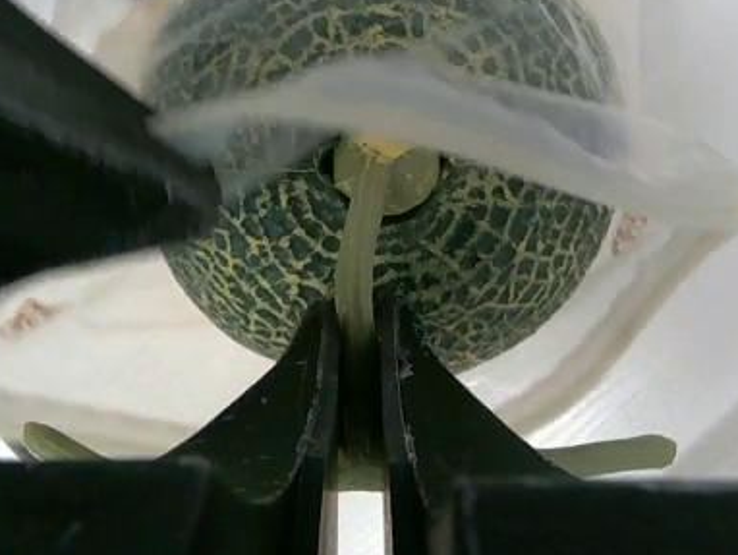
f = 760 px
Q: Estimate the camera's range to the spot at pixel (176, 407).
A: 37 centimetres.
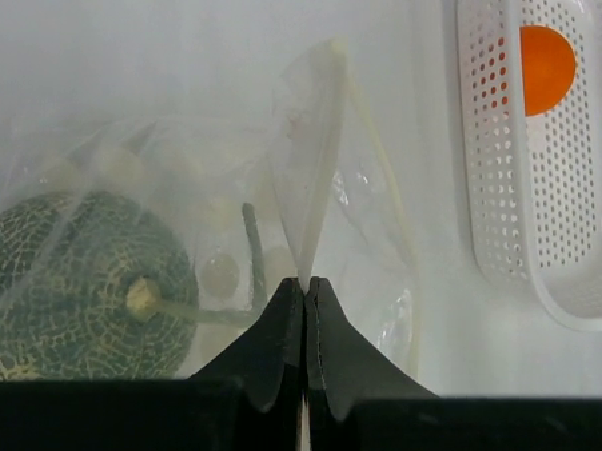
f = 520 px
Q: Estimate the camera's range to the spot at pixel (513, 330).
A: 50 centimetres.
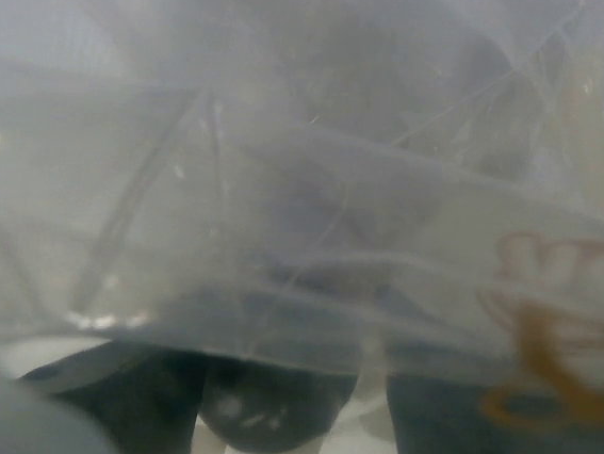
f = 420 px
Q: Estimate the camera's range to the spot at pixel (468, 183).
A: 15 centimetres.
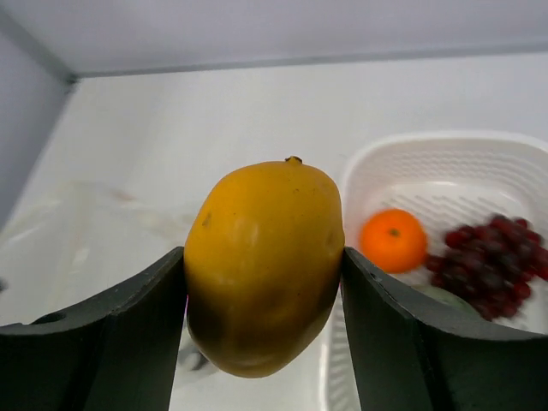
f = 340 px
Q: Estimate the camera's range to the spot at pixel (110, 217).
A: 60 centimetres.
